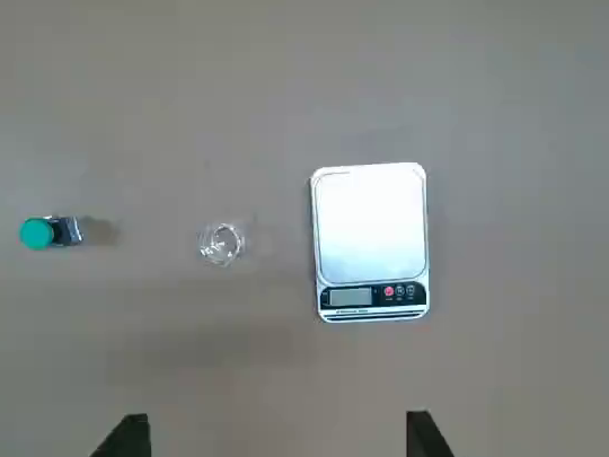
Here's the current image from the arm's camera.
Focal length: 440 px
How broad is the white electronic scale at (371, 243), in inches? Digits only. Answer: 5.8
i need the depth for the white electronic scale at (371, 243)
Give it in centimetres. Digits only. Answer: 56.1
